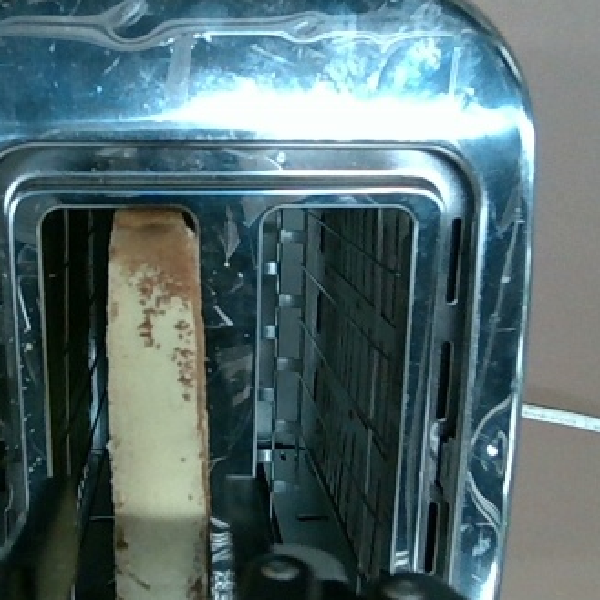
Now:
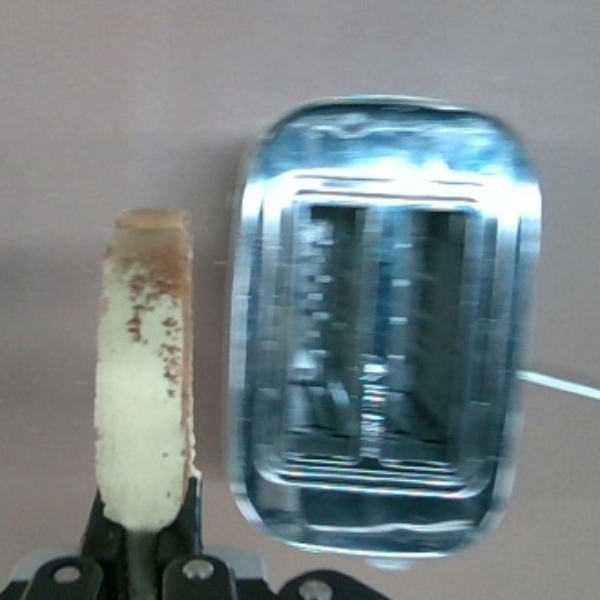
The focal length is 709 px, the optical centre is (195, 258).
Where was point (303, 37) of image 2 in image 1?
out of view
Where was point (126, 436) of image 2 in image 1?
moved
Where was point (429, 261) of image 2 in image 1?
[334, 268]
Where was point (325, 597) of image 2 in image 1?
on the gripper
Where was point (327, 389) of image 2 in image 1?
hidden
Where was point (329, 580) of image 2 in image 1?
on the gripper
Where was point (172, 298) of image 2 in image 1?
moved
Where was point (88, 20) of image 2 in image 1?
out of view
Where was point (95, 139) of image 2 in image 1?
out of view
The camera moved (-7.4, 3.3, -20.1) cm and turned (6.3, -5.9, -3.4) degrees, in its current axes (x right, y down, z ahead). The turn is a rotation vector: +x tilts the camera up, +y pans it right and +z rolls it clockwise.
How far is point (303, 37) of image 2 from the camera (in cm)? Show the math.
Match in image 1: out of view, so can't triangulate
Depth ≈ 53.3 cm
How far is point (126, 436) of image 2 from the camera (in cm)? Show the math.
Match in image 1: it moved, so can't triangulate
Depth ≈ 12.4 cm
